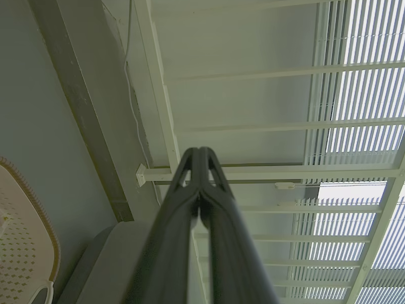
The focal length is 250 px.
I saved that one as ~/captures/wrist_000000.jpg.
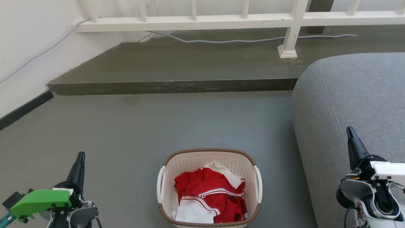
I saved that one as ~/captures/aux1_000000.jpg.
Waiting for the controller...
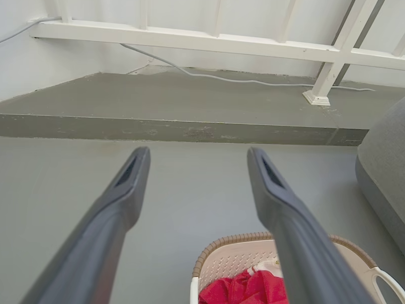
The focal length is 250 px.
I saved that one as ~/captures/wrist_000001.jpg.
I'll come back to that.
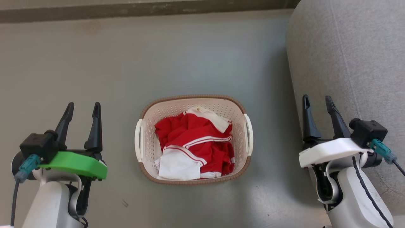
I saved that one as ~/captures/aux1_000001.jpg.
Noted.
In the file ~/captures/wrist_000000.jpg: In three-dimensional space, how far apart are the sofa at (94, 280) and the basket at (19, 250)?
The distance is about 0.215 meters.
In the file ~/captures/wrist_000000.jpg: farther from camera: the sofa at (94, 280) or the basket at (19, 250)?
My answer is the sofa.
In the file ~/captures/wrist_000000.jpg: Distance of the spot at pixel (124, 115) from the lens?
It's about 0.911 meters away.
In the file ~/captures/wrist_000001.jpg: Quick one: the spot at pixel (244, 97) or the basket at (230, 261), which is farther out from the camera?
The spot at pixel (244, 97) is the farther one.
